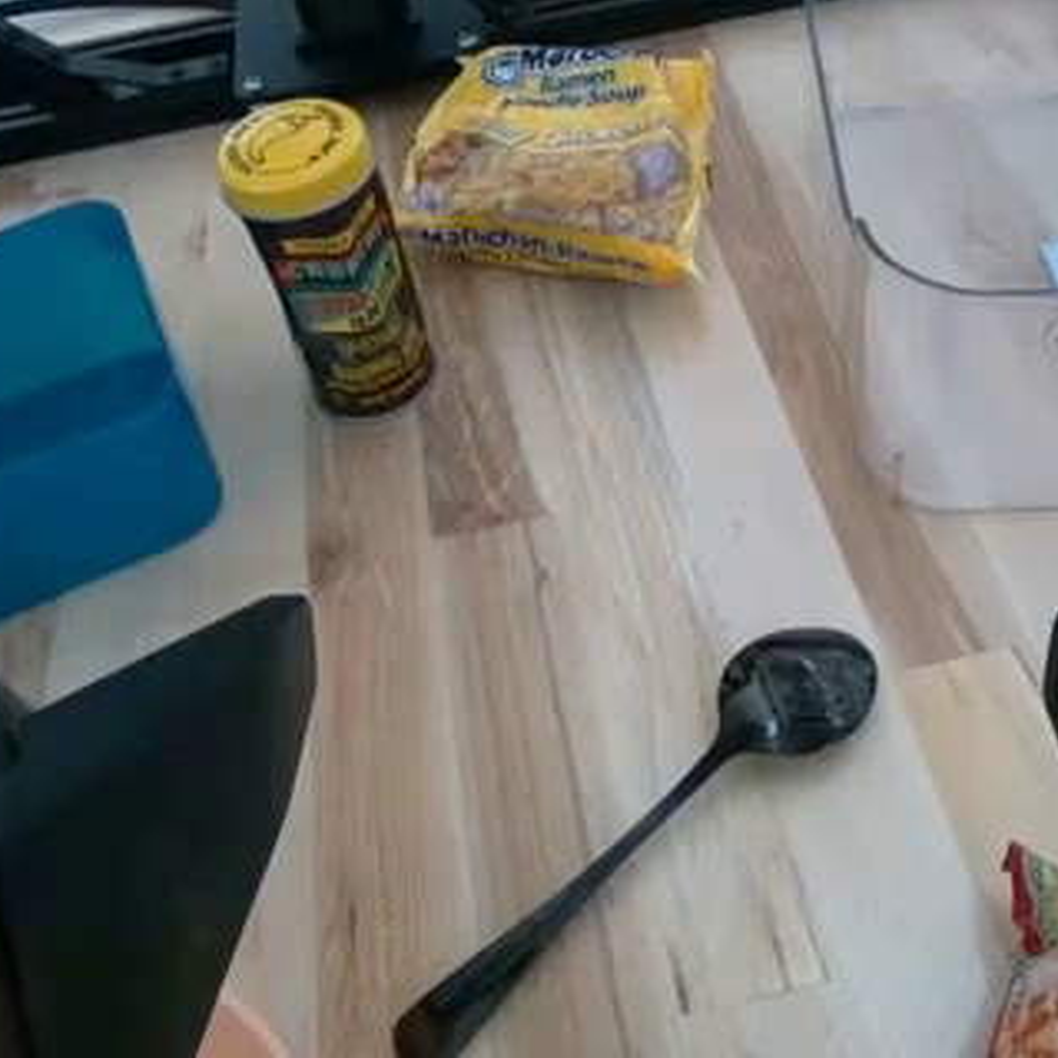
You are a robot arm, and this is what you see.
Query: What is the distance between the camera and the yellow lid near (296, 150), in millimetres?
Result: 339mm
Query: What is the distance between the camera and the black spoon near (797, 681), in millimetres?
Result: 315mm
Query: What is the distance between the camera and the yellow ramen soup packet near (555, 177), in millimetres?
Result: 423mm
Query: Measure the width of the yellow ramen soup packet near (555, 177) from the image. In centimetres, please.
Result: 12.8cm
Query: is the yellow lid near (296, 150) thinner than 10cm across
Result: yes
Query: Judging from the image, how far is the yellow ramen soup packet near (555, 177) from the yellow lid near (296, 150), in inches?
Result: 4.6in
